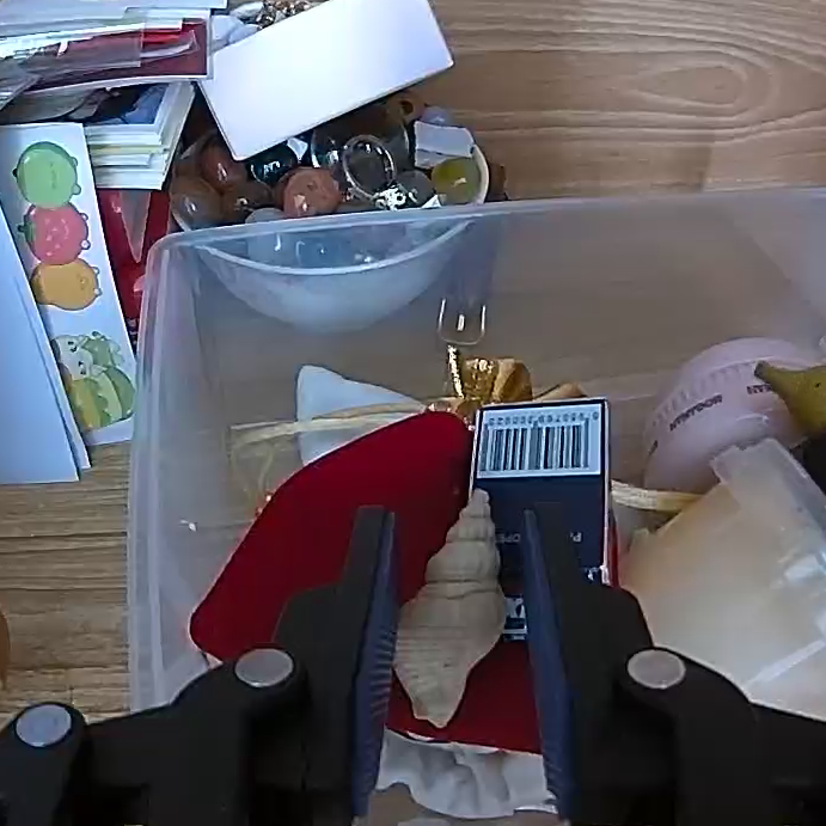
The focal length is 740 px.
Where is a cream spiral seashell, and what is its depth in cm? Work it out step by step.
Location: (454, 613)
Edges: (422, 588), (501, 633)
Apparent size = sqrt((501 - 422)**2 + (633 - 588)**2) = 91 px
Real size ~ 1.6 cm
Depth = focal length * real size / apparent size = 740 * 1.6 / 91 = 13.0 cm
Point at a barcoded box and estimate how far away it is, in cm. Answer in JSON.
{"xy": [539, 436], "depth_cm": 14.3}
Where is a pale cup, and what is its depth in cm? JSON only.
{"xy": [778, 586], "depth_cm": 11.4}
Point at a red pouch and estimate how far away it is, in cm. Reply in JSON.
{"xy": [322, 528], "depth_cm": 13.6}
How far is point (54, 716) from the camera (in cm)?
6.5
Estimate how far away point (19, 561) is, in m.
0.183
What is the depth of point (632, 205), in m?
0.204
